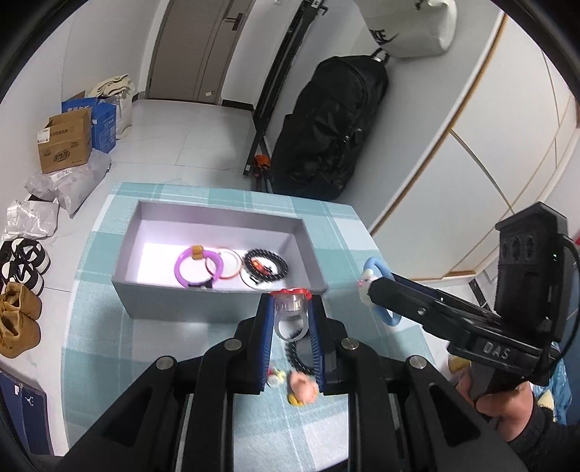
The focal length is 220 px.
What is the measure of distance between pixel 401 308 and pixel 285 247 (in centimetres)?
17.7

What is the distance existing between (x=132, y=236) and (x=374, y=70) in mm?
568

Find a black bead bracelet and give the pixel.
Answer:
(265, 267)

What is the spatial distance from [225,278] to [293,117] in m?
0.510

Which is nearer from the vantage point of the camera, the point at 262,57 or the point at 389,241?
the point at 389,241

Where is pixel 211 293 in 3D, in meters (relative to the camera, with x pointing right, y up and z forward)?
(-0.058, -0.034, 0.156)

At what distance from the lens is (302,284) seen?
23.2 centimetres

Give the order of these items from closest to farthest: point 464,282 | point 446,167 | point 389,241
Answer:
1. point 446,167
2. point 389,241
3. point 464,282

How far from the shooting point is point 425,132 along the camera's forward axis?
34.6cm

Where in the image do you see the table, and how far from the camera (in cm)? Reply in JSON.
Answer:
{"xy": [109, 327], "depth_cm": 14.6}

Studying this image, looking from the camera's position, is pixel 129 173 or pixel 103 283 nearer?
pixel 103 283

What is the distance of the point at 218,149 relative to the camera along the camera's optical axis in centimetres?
129.1

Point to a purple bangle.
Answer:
(198,267)

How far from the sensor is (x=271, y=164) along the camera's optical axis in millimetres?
667

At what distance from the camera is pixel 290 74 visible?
3.390 feet

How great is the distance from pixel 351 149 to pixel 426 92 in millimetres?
236

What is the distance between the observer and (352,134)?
44.5 centimetres

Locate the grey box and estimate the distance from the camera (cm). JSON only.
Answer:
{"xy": [218, 309], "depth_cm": 17.5}

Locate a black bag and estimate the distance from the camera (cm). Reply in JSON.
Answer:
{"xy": [326, 131], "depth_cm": 44.9}

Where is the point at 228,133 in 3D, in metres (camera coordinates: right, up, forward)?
(-0.463, 0.867, 1.505)

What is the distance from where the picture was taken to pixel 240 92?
1908mm

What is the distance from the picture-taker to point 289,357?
0.199m
